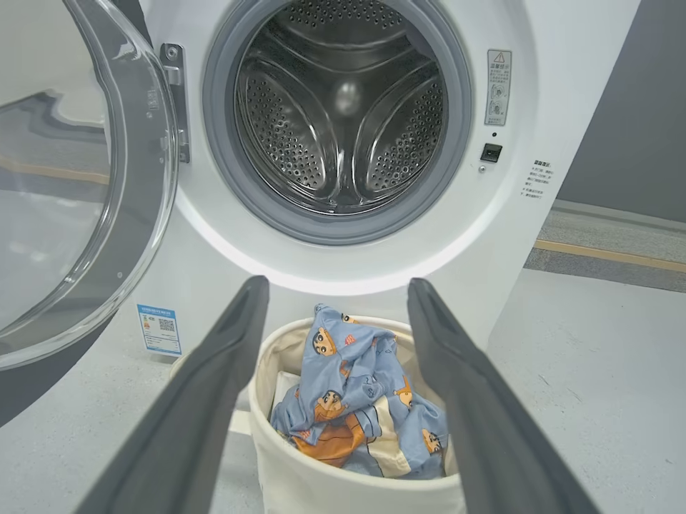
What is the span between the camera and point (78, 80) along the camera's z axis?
0.31m

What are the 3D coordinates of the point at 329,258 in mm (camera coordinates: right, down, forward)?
(-19, 2, 578)

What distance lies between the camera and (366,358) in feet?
1.66

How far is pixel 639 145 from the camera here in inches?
54.10

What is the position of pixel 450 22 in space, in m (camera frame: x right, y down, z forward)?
(0.128, -0.277, 0.412)

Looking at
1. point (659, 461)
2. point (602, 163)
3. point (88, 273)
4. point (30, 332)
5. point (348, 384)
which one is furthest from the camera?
point (602, 163)

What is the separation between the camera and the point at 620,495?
592mm

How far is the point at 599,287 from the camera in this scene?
4.277 ft

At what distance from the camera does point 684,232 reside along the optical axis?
1485 mm

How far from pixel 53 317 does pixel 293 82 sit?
0.71 m

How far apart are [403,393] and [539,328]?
2.482 feet

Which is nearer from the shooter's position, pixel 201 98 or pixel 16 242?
pixel 16 242

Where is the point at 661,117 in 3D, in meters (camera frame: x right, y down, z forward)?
(1.243, -0.549, 1.289)

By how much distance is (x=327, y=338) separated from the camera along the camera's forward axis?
535 mm

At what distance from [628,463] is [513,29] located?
0.83m

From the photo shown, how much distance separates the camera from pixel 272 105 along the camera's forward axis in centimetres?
86.4

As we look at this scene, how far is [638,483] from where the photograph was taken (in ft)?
2.01

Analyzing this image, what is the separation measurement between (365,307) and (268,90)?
589 mm

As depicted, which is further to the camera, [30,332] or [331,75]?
[331,75]

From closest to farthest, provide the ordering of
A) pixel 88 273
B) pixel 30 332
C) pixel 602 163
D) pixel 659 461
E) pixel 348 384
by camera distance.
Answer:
1. pixel 30 332
2. pixel 88 273
3. pixel 348 384
4. pixel 659 461
5. pixel 602 163

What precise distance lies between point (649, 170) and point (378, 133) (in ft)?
4.44

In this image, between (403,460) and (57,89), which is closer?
(57,89)
